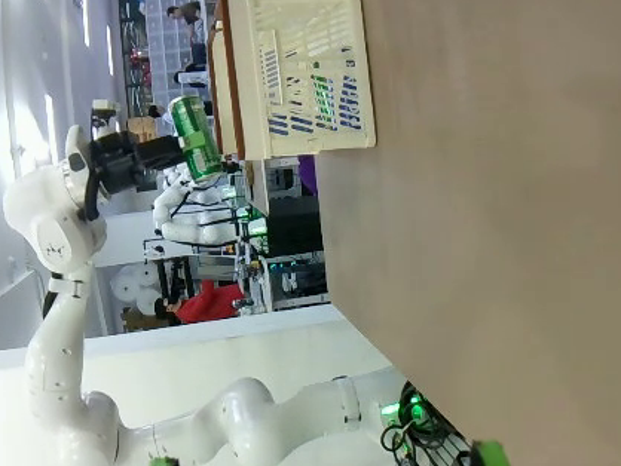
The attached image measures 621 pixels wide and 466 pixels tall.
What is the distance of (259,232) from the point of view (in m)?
2.702

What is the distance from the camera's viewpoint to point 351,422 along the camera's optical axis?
38.46 inches

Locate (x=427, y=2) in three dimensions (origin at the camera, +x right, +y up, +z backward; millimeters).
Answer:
(124, 249, -536)

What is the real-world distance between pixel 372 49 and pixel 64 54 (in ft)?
14.586

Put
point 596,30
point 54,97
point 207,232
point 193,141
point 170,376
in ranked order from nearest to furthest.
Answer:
point 596,30, point 193,141, point 170,376, point 207,232, point 54,97

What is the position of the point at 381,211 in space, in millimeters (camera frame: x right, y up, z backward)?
(102, 32, -780)

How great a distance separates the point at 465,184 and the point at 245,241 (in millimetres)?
2283

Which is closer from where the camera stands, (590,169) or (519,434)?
(590,169)

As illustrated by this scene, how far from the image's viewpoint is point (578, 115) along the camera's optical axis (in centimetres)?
34.0

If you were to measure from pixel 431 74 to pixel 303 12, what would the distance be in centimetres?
24.4

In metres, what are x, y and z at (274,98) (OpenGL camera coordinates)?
(-0.048, 0.183, -0.719)

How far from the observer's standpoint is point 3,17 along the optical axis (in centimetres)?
304.1

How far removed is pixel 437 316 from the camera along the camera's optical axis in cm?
61.9

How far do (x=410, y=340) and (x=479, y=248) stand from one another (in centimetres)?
24.4

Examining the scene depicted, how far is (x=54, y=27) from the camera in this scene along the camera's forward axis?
399.6 cm

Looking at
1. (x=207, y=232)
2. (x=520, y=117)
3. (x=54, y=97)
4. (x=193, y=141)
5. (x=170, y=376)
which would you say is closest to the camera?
(x=520, y=117)

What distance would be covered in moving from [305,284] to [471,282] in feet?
9.906

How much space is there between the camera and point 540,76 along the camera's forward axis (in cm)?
37.6

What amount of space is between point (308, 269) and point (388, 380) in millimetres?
2619

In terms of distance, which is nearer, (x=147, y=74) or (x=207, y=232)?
(x=207, y=232)

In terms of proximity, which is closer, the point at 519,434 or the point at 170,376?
the point at 519,434

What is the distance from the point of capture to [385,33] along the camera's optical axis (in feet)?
2.164

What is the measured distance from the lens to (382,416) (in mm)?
952
